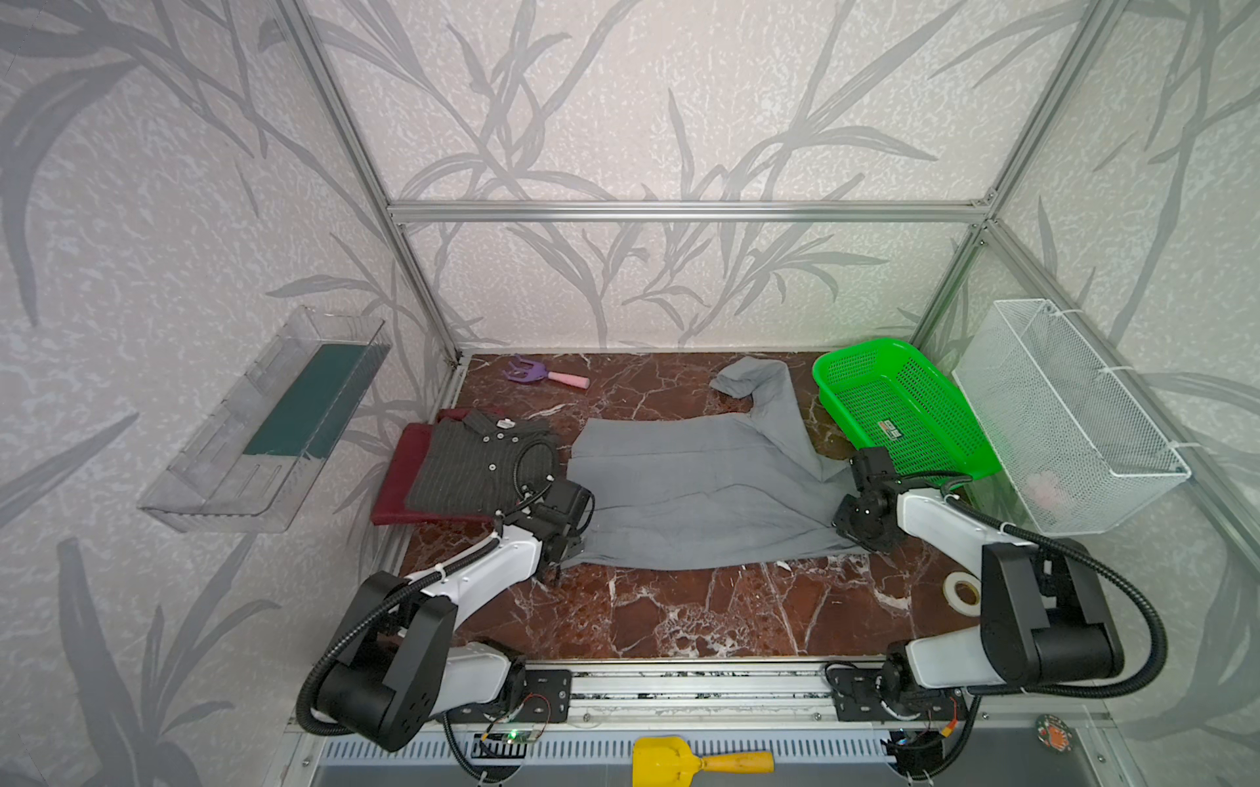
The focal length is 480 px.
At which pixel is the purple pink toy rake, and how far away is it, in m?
(539, 373), 1.205 m
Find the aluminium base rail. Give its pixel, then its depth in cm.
(702, 693), 77.2 cm
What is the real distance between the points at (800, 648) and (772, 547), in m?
0.17
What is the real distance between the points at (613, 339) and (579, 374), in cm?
14.5
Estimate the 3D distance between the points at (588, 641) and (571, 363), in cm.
65.7
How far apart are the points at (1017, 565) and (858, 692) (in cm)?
42.5
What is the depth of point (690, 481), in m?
1.01
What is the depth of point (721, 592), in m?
0.87
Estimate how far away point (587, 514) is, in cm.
78.2
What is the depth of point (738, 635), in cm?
82.0
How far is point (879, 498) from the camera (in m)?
0.69
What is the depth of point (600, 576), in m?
0.89
